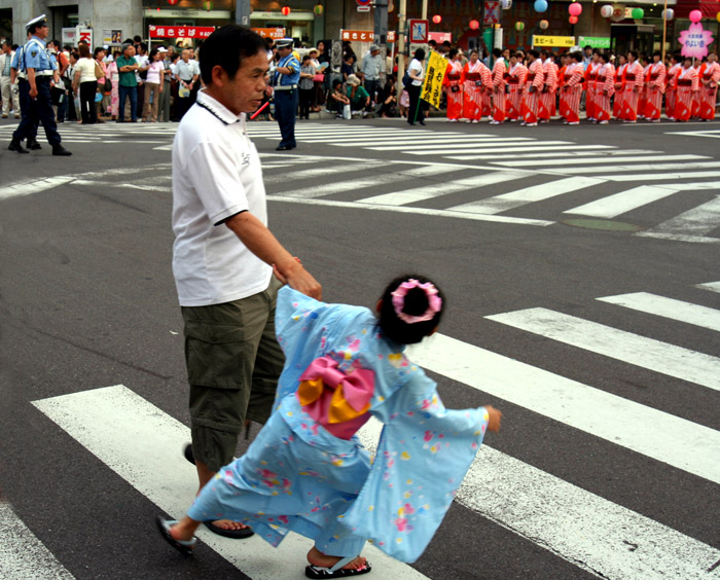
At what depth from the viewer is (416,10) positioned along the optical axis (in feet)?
134

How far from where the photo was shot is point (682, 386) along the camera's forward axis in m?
5.21

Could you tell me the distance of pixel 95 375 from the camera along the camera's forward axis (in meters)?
5.14

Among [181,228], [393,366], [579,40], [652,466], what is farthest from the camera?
[579,40]

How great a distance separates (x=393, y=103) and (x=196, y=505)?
81.2ft

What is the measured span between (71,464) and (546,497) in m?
1.98

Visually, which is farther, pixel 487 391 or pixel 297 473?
pixel 487 391

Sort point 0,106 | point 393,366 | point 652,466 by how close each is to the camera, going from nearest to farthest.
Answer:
point 393,366
point 652,466
point 0,106

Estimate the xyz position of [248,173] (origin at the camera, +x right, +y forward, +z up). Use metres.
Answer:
(-0.38, 3.21, 0.39)

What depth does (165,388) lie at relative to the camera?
496 cm

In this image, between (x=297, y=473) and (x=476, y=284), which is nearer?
(x=297, y=473)

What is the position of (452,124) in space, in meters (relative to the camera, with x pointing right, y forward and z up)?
(2.32, 23.97, 4.17)

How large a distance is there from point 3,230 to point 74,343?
3790 mm

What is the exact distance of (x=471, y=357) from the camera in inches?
220

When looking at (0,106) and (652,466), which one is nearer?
(652,466)

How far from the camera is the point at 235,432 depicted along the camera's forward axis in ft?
10.9

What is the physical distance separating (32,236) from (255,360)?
5.83 m

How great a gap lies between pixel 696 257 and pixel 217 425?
257 inches

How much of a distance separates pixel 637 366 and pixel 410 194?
6448 millimetres

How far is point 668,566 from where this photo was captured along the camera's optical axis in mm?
3277

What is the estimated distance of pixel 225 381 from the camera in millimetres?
3273

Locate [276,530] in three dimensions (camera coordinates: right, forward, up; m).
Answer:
(-0.27, 3.05, -0.77)

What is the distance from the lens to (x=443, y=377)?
205 inches
